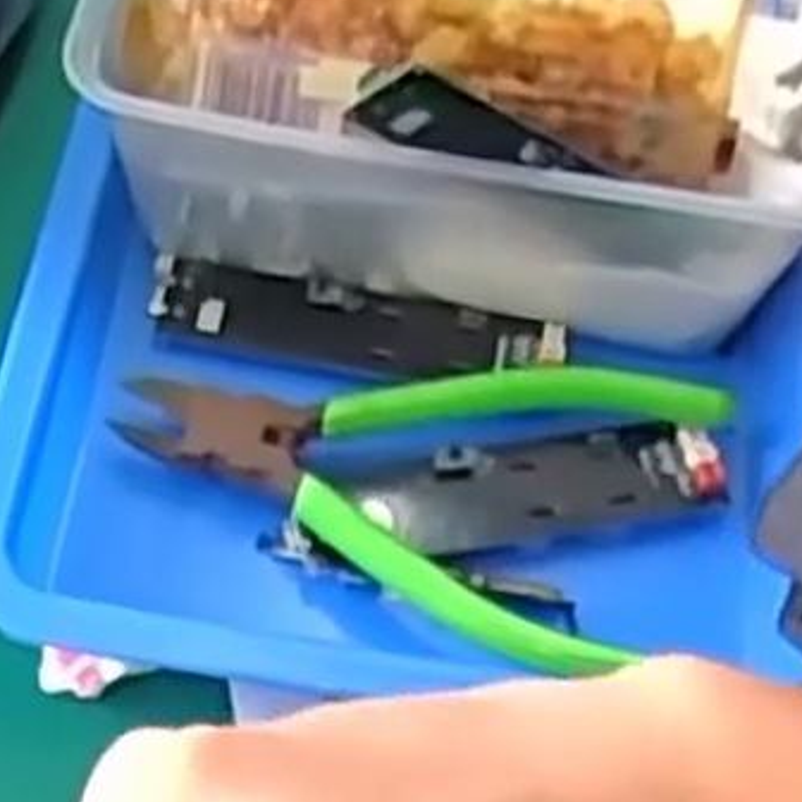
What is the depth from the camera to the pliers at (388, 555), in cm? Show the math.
Opposite edges: (115, 422), (727, 422)
True size across the view ≈ 12.6 cm
Size in the image = 727 - 115 = 612 px
Focal length ≈ 1830 px
Distance from the camera = focal length * true size / size in the image = 1830 * 12.6 / 612 = 37.7 cm
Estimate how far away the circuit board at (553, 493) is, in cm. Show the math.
Opposite edges: (363, 515), (724, 457)
True size across the view ≈ 7.6 cm
Size in the image = sqrt((724 - 363)^2 + (515 - 457)^2) = 366 px
Distance from the camera = focal length * true size / size in the image = 1830 * 7.6 / 366 = 38.0 cm
